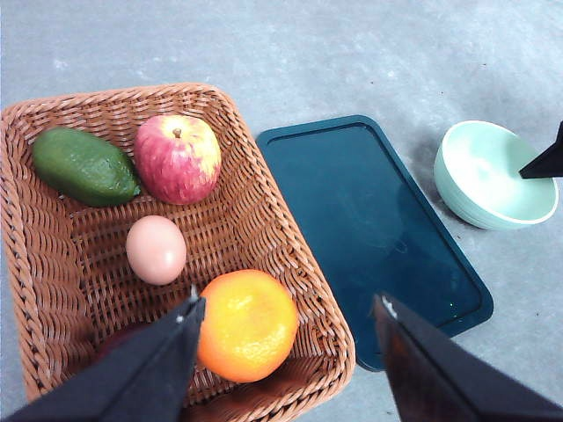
Are the camera and the surface at (37, 61) more than 10 inches apart? Return JSON.

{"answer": true}

distance the surface at (41, 149) and the surface at (466, 87)
Measure in inches. Return JSON.

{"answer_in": 21.9}

What's the z-distance of the surface at (104, 137) from the camera? Measure in inches. Return JSON.

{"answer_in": 14.5}

Is the surface at (391, 53) nearer the camera than the surface at (41, 149) is? Return JSON.

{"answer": false}

Tell me the distance from the camera to the surface at (201, 370). Measure in inches. Return JSON.

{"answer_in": 11.9}

From the camera, how far is the surface at (466, 87)? Measure in inches. Return JSON.

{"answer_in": 23.7}

From the camera, how far is the surface at (261, 184)? Measure in inches. Return JSON.

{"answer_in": 13.5}

